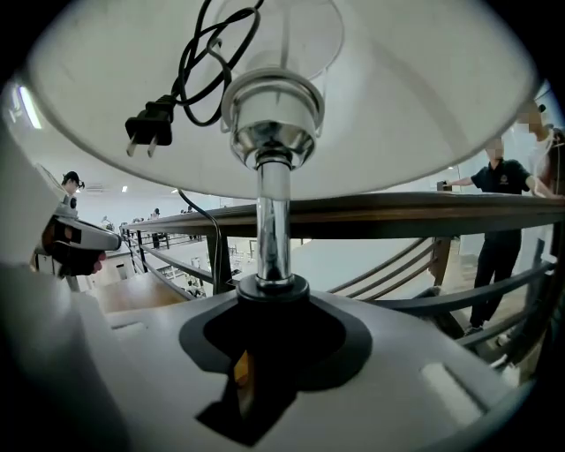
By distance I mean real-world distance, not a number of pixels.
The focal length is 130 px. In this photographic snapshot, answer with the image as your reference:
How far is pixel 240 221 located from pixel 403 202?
1.063 ft

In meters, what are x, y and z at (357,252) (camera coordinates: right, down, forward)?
(1.027, 0.367, 1.646)

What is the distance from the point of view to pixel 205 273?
1.490 feet

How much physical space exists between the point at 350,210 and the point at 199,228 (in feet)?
1.383

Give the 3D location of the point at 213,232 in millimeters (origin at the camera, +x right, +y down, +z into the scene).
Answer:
(-200, 22, 364)

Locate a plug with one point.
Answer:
(147, 124)

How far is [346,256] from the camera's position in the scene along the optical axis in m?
1.708

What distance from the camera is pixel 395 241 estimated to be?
56.36 inches

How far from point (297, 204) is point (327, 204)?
0.057 meters

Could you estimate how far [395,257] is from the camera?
141.3 cm

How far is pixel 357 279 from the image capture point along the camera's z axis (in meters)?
1.623

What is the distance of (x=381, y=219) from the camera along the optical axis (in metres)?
0.189

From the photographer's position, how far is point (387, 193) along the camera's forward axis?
0.191m

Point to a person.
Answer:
(500, 252)

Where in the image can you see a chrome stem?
[272,221]

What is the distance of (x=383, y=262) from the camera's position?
58.71 inches
